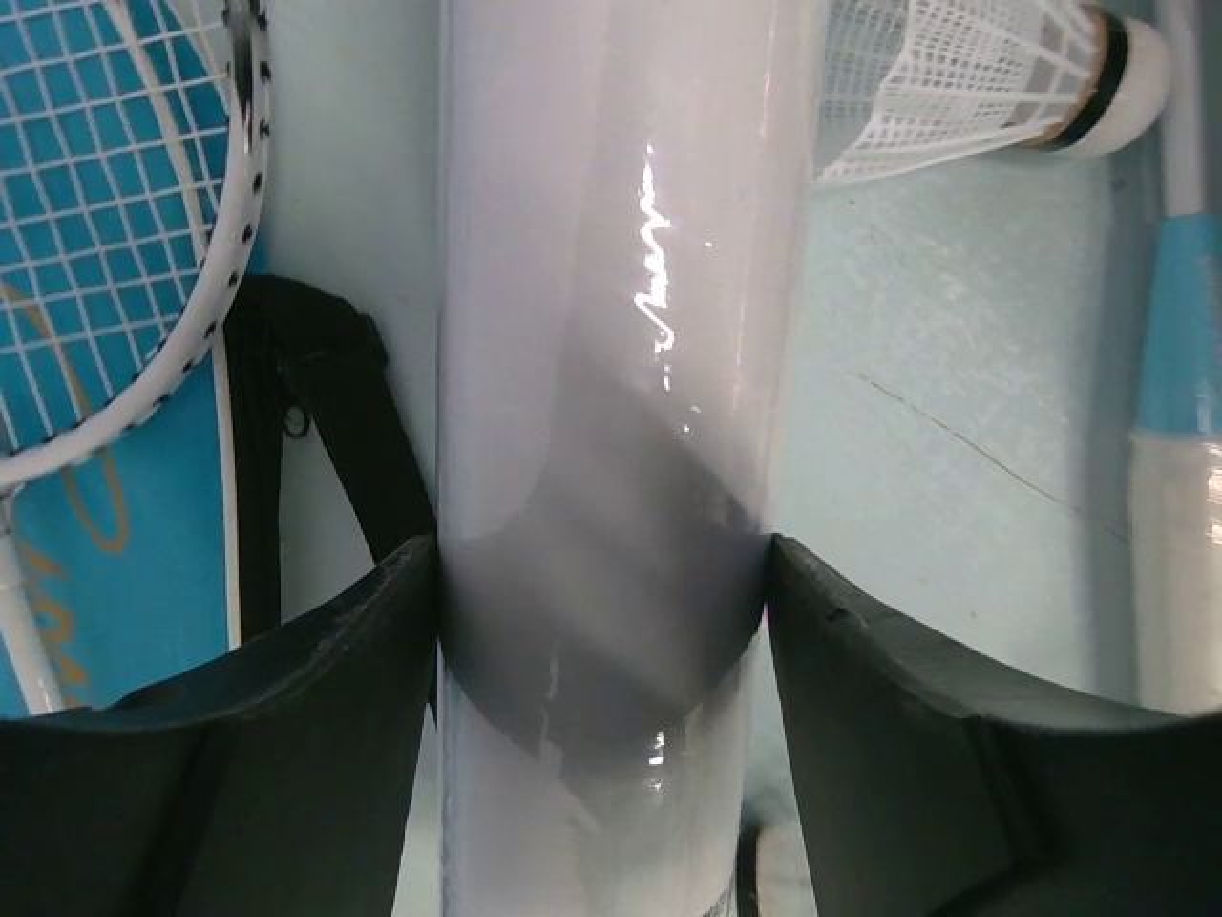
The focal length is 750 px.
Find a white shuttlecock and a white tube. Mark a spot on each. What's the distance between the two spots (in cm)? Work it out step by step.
White shuttlecock: at (930, 81), depth: about 12.6 cm
White tube: at (631, 134), depth: about 10.8 cm
Gap in the image plane: about 5.4 cm
Depth gap = 12.6 - 10.8 = 1.8 cm
Straight-line distance = sqrt(gap in the image plane^2 + depth gap^2) = sqrt(5.4^2 + 1.8^2) = 5.7 cm
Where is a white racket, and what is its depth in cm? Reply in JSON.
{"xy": [134, 100], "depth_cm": 15.6}
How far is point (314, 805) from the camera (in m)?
0.062
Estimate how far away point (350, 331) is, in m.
0.181
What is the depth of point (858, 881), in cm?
7.5
